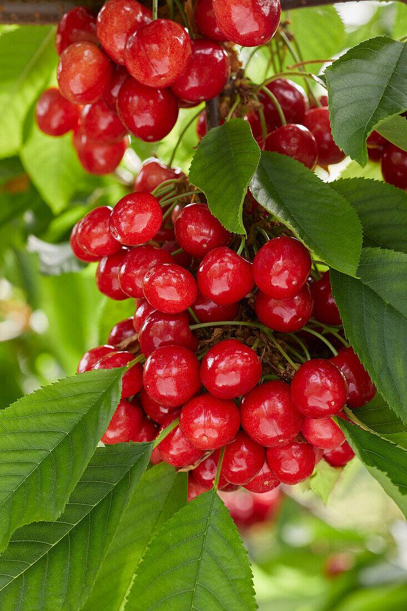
- What's the distance between the red cherry at [271, 414] and the cherry at [157, 53], in inches?
= 5.2
- Jaw opening for the red cherry at [271, 414], in inches?
= 0.9
- Width of the cherry at [157, 53] please. Answer in inches.
= 0.9
- What distance separates the red cherry at [271, 414] from the camera, in inches?
= 10.5
